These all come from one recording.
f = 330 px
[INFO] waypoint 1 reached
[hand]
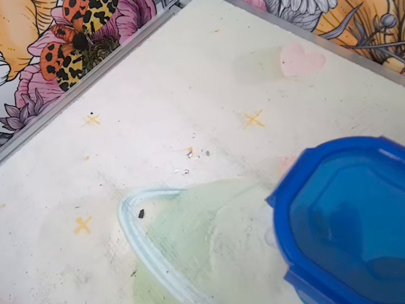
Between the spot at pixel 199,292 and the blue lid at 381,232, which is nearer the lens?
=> The blue lid at 381,232.
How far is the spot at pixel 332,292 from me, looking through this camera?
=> 0.147 m.
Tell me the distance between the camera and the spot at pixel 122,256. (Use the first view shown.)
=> 0.307 m.
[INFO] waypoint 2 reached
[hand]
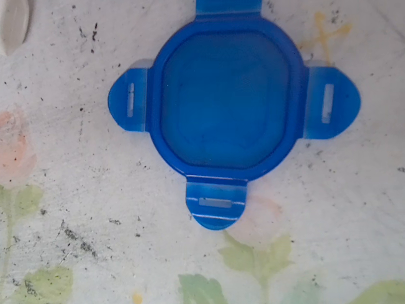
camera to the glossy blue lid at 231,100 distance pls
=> 0.185 m.
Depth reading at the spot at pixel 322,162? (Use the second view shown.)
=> 0.188 m.
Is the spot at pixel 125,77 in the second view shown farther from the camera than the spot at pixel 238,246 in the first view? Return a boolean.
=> False
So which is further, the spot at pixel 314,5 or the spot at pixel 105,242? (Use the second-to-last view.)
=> The spot at pixel 314,5.
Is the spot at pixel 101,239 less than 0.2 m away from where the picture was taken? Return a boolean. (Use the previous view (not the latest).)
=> False
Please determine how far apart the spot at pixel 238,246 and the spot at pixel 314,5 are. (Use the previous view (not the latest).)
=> 0.287 m.
